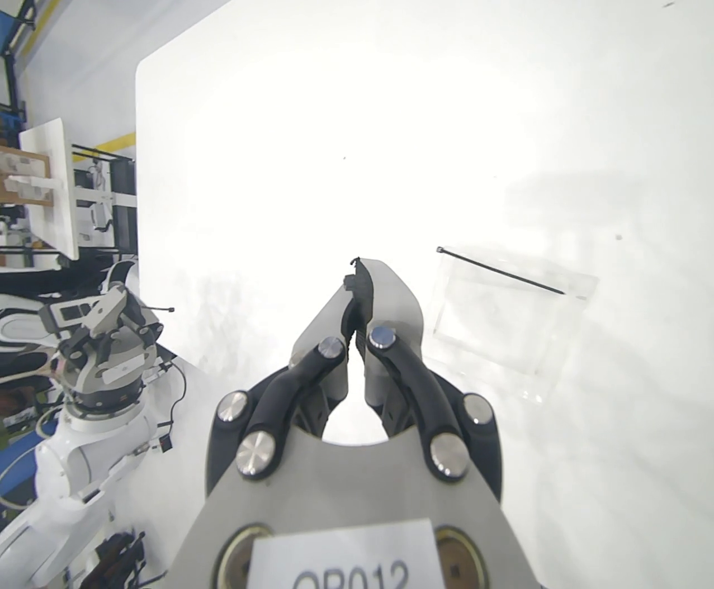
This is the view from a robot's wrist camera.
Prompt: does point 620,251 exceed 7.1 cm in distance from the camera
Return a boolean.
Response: True

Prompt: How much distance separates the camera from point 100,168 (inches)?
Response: Approximately 77.1 in.

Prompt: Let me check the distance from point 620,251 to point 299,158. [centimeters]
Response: 31.5 cm or so.

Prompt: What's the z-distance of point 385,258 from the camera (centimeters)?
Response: That's 26.2 cm.

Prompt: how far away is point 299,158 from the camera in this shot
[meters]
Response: Roughly 0.299 m from the viewpoint.

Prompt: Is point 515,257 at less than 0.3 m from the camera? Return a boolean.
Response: True

